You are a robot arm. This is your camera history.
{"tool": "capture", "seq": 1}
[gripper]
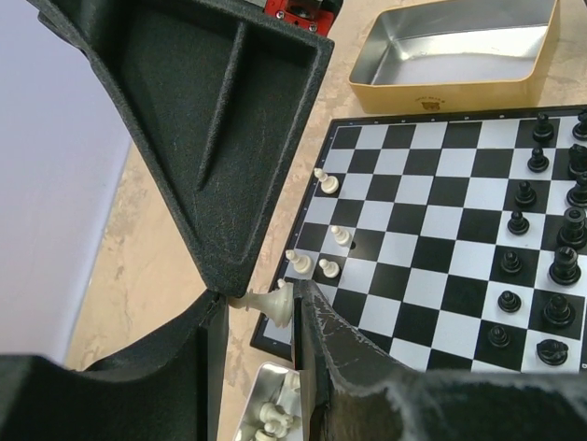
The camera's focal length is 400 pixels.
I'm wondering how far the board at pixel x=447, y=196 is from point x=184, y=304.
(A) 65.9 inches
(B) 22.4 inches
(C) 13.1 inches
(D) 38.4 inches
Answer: (C) 13.1 inches
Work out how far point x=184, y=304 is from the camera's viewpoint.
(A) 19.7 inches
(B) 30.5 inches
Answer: (A) 19.7 inches
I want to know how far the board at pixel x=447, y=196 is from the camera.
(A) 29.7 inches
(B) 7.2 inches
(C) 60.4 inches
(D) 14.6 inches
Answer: (D) 14.6 inches
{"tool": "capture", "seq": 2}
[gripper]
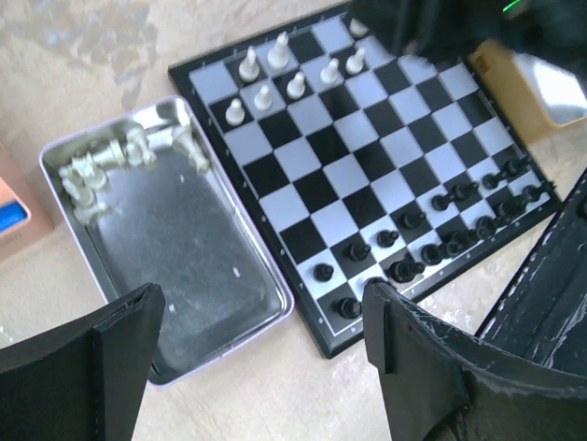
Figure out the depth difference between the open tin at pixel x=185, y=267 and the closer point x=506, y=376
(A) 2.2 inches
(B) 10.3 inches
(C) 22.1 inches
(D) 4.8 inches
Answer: (B) 10.3 inches
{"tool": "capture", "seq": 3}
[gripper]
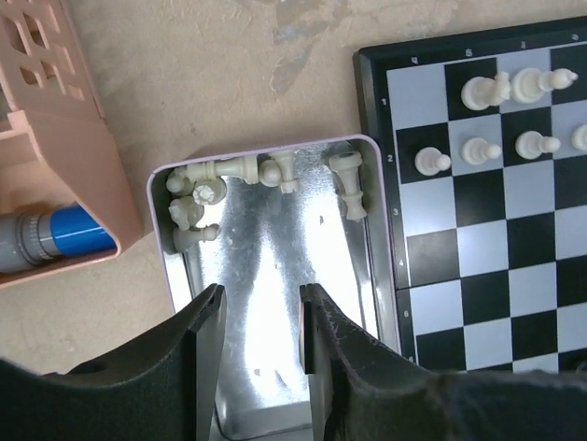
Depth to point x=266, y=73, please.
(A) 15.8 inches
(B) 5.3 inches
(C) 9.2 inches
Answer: (C) 9.2 inches
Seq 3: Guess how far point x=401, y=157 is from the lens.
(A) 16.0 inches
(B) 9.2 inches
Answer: (B) 9.2 inches
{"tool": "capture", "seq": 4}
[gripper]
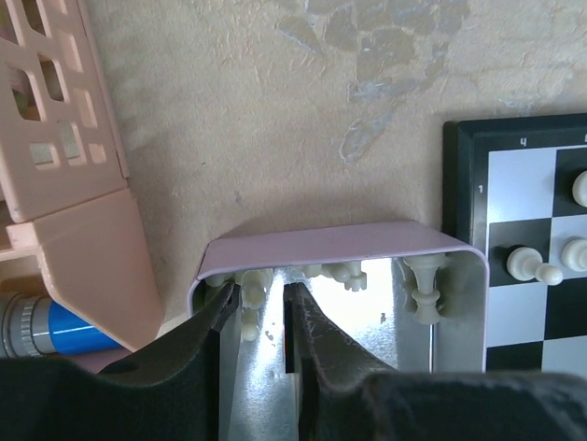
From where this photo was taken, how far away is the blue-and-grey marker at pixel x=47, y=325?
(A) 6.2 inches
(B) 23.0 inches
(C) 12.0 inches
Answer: (A) 6.2 inches
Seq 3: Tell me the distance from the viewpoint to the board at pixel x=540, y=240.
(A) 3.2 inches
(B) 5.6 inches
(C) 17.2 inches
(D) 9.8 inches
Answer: (D) 9.8 inches
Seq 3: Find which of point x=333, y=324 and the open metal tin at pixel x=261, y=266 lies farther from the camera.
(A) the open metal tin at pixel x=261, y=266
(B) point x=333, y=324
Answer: (A) the open metal tin at pixel x=261, y=266
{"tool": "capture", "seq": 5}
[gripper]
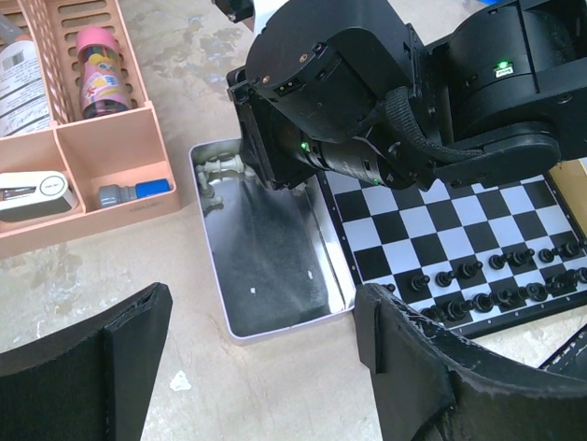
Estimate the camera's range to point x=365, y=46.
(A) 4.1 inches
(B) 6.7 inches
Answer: (B) 6.7 inches
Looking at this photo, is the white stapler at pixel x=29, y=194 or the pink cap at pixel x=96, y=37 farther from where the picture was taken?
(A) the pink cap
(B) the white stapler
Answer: (A) the pink cap
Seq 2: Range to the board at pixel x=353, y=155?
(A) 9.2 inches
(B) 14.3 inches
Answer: (B) 14.3 inches
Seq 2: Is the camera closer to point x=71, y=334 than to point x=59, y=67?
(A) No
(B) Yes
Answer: (B) Yes
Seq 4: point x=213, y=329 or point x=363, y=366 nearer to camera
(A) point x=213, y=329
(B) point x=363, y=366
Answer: (B) point x=363, y=366
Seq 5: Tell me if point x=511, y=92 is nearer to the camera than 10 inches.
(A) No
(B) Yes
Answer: (B) Yes
